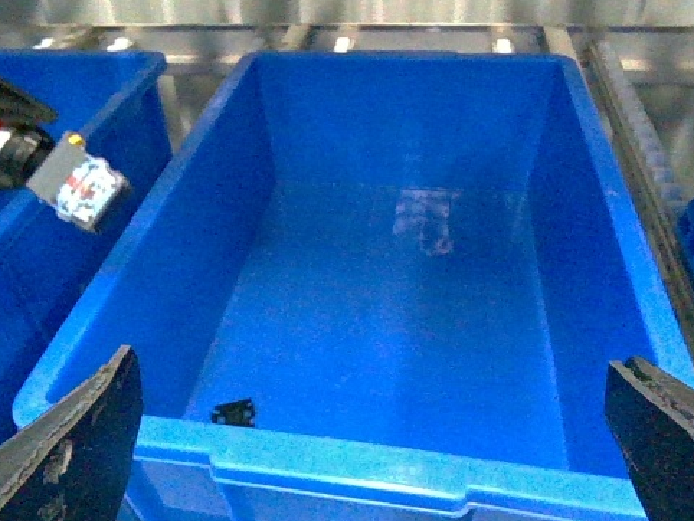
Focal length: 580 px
Question: Compare the surface at (540, 81) with the surface at (308, 471): which one is closer to the camera? Tell me briefly.
Answer: Should be the surface at (308, 471).

Question: Distance of the surface at (5, 311) from the lens? Tell me briefly.
Answer: Around 15.9 inches.

Question: Tell me the distance from the camera to the surface at (222, 409). Tell me briefly.
Answer: Roughly 19.0 inches from the viewpoint.

Question: Which has the larger depth value, the surface at (667, 400) or the surface at (399, 353)? Tell me briefly.
Answer: The surface at (399, 353), I'd say.

Question: What's the distance from my viewpoint to the surface at (183, 370)? Tell me briefly.
Answer: Approximately 19.2 inches.

Question: What's the distance between the surface at (183, 370) and the surface at (222, 409)? Answer in a sentence.
Answer: The distance is about 1.9 inches.

